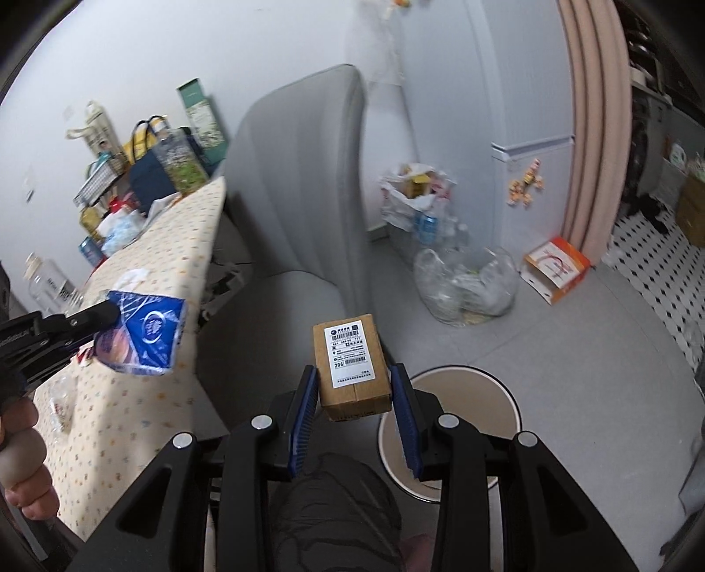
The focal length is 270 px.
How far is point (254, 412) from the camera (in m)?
0.476
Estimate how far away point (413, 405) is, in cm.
8.9
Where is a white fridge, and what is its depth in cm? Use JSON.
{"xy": [468, 108], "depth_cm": 60.7}
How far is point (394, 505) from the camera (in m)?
0.323
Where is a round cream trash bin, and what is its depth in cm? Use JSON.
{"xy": [466, 392], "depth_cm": 48.0}
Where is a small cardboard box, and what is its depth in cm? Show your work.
Pixel: (351, 364)
Edge pixels: (320, 374), (385, 361)
Apparent size = √((385 − 320)² + (374 − 361)²) = 66 px
Real size ≈ 3.0 cm
Depth = focal length × real size / apparent size = 270 × 3.0 / 66 = 12.3 cm
